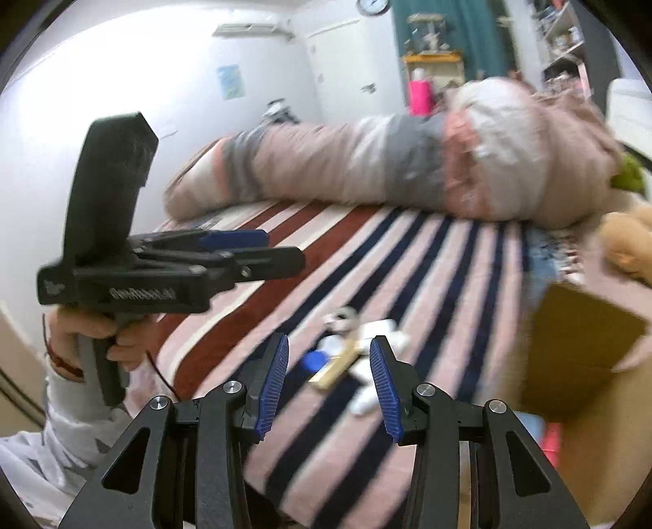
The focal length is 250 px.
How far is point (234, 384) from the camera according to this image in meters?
0.08

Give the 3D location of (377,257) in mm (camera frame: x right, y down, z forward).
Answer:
(104, -41, 495)

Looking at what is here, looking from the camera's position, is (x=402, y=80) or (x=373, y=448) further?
(x=402, y=80)

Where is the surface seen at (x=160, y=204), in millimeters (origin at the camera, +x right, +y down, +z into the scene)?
(-1499, -668, 1855)

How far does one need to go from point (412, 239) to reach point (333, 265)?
0.604 ft

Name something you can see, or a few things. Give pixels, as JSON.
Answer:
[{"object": "pink bottle", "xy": [551, 438]}]

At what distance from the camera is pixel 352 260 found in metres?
0.50

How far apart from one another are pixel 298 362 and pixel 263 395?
0.894ft

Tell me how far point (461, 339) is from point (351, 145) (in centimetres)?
52.1

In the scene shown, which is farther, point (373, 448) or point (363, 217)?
point (363, 217)

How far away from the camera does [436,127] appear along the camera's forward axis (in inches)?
18.94

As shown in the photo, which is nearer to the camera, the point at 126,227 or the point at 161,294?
the point at 161,294

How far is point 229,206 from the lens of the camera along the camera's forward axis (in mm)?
896

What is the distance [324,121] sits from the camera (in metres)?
3.07

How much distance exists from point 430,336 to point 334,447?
196mm

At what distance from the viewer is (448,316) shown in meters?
0.34

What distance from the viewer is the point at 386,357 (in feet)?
0.34

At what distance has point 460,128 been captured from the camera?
44.4cm
